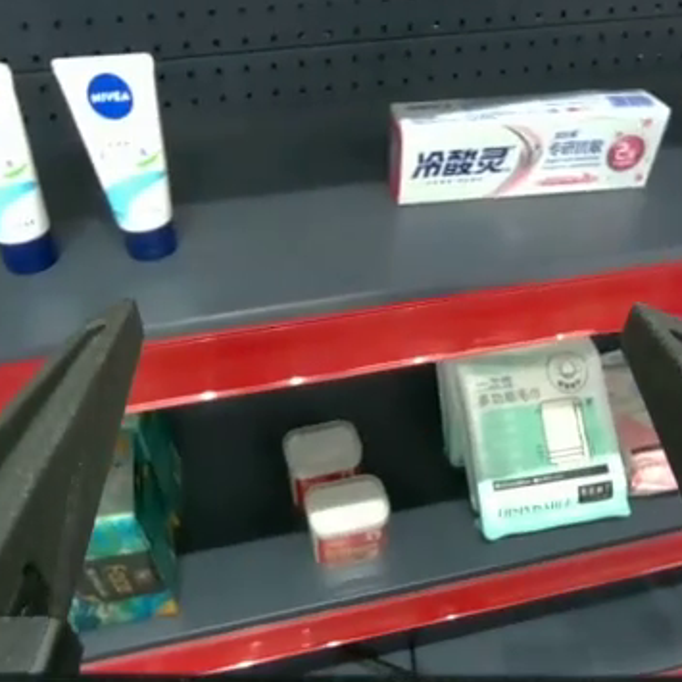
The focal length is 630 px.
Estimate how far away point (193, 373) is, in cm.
36.3
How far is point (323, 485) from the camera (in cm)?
65.3
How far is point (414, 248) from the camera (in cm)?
40.7
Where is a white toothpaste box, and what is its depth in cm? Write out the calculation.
Location: (573, 141)
Edges: (392, 154), (660, 137)
Apparent span = √((660 − 392)² + (154 − 137)²) = 269 px
True span ≈ 18.7 cm
Distance = focal length × true span / apparent span = 630 × 18.7 / 269 = 43.8 cm
